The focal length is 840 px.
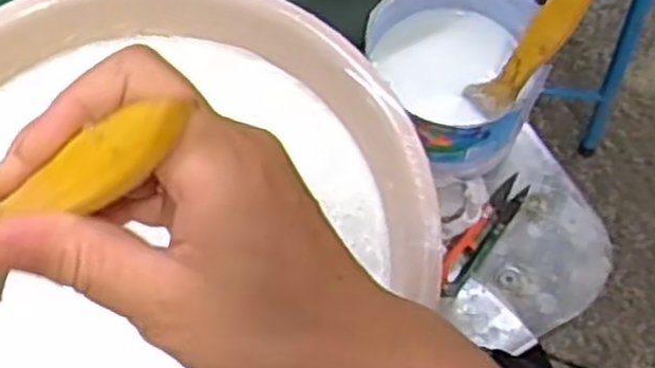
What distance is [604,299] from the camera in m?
1.283

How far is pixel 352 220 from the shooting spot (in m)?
0.462

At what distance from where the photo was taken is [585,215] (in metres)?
0.553

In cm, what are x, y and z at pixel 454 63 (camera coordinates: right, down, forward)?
(7.8, -7.4, 52.6)

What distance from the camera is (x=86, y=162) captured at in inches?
8.98

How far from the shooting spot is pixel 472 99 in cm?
52.2

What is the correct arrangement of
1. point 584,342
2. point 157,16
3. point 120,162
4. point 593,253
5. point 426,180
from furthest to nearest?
point 584,342
point 593,253
point 157,16
point 426,180
point 120,162

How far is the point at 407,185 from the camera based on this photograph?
43.6 centimetres

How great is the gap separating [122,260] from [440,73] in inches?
13.21

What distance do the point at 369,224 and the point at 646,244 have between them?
96.9cm

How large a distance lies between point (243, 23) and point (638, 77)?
3.632 feet

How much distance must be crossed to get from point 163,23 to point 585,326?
3.134 feet

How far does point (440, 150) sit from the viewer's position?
0.505 meters

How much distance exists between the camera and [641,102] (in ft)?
4.647

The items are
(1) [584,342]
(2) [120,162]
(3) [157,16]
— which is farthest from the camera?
(1) [584,342]

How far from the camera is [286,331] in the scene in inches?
9.24

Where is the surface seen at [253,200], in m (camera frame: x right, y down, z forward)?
(-0.020, 0.004, 0.227)

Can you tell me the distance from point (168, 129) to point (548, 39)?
0.305m

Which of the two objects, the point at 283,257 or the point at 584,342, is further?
the point at 584,342

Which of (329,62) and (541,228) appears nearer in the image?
(329,62)

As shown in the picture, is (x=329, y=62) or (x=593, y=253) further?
(x=593, y=253)

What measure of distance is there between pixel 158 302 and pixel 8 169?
0.208 feet

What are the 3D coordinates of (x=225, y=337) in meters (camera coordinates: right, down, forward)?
(-0.029, 0.043, 0.235)
